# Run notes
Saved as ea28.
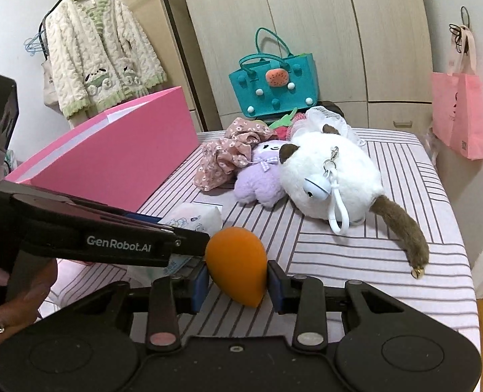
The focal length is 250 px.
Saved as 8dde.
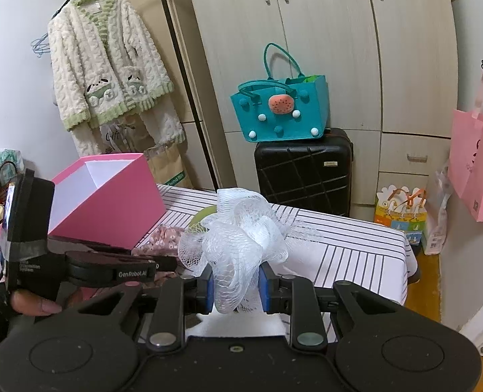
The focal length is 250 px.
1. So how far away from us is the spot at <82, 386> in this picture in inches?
1.3 inches
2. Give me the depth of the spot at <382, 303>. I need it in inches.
2.9 inches
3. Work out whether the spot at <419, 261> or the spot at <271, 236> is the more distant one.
the spot at <419, 261>
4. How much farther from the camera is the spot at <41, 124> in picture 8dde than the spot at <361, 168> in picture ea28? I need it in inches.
36.8 inches
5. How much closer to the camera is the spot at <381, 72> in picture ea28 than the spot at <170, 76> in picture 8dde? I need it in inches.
11.5 inches
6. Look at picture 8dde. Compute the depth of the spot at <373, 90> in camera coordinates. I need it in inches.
30.6 inches
